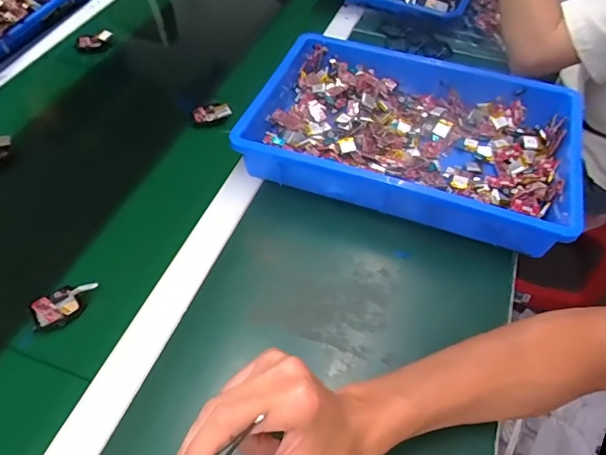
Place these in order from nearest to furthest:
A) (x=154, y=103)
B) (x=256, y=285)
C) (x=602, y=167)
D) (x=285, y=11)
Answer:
(x=256, y=285) < (x=602, y=167) < (x=285, y=11) < (x=154, y=103)

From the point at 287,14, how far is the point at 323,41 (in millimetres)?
478

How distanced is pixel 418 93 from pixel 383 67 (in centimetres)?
6.0

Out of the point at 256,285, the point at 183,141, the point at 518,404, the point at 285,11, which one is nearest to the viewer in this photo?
the point at 518,404

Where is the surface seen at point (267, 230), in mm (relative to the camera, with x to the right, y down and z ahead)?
(-39, 3, 493)

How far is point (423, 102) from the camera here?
2.018 ft

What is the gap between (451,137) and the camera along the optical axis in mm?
579

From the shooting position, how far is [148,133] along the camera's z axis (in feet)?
4.052

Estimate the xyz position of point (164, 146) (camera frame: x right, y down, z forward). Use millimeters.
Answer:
(-383, -225, 1255)

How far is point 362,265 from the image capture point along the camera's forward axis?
0.473m

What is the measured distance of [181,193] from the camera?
2.493 ft

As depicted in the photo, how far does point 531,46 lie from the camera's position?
65.2 centimetres

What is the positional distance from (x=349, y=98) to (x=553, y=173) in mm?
269

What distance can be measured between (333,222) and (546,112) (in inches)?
12.10

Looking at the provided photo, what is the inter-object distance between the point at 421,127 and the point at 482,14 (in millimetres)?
335

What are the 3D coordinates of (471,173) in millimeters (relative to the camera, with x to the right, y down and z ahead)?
(203, -66, 547)

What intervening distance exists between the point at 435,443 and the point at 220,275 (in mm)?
244

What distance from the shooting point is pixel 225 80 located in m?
1.339

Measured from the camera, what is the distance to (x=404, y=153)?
54.3 cm

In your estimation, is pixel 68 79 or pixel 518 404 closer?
pixel 518 404

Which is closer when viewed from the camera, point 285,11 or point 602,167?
point 602,167

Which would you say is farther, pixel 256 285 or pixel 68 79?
pixel 68 79

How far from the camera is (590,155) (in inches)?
30.99
